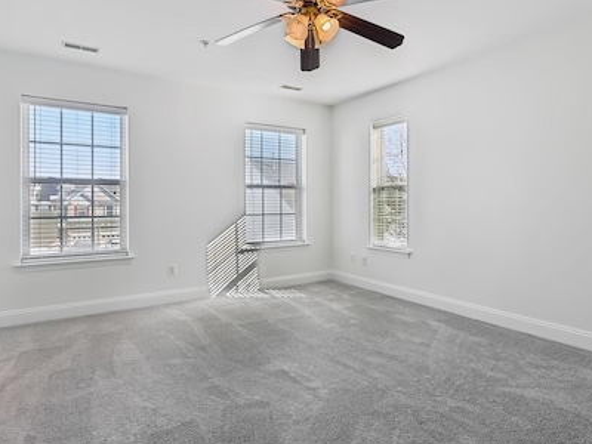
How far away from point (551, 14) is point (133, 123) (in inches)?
158

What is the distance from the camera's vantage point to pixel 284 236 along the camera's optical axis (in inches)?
225

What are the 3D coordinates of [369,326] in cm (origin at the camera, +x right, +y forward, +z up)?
(68, 386, -95)

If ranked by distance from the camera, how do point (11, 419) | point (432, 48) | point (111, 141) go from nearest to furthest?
point (11, 419)
point (432, 48)
point (111, 141)

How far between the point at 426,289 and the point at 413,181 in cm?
121

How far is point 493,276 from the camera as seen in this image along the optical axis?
3.87 m

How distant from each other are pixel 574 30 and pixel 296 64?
7.84 feet

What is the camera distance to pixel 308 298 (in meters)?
4.93

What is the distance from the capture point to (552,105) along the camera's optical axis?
3.33 m

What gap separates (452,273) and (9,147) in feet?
14.7

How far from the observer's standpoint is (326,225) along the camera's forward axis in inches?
234

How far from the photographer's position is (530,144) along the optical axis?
351 cm

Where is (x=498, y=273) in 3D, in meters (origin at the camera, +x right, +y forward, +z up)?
(1.88, 3.84, -0.47)

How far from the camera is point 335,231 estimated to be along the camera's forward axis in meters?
5.93

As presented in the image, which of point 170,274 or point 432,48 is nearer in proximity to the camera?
point 432,48

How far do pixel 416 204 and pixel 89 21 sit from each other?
3602 mm

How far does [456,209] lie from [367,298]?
148cm

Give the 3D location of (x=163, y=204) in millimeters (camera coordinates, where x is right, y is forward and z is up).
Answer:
(-1492, 4674, 204)

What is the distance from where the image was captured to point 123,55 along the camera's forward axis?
387 cm

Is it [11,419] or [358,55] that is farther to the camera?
[358,55]

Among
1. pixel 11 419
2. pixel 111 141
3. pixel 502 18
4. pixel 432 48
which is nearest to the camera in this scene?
pixel 11 419

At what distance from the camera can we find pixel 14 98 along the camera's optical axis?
385cm

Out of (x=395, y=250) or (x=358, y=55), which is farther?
(x=395, y=250)
